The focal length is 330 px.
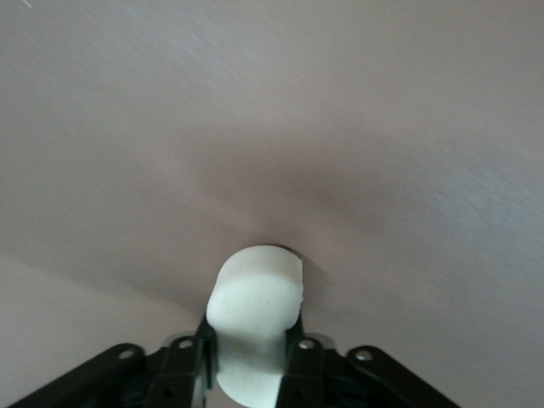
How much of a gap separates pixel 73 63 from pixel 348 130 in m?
0.117

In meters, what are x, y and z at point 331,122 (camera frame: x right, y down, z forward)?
(0.023, -0.035, 0.136)

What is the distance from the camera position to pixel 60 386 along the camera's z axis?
9.6 centimetres

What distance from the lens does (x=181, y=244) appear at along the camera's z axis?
0.507 ft

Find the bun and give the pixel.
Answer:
(255, 326)

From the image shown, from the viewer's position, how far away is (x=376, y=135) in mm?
136

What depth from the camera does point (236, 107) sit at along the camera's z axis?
136 mm

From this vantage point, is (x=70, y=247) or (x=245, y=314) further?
(x=70, y=247)

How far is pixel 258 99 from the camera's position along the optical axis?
13.5 cm

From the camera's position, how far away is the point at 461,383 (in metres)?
0.166

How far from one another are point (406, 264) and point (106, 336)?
0.156 meters

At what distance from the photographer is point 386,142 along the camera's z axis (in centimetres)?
13.6

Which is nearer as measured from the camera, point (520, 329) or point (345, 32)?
point (345, 32)

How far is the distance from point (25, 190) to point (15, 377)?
111 mm

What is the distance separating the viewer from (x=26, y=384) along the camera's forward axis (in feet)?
0.603

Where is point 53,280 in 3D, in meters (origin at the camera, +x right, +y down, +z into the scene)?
(-0.111, 0.036, 0.164)

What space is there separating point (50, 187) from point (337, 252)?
13.5 centimetres

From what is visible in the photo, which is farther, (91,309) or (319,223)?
(91,309)
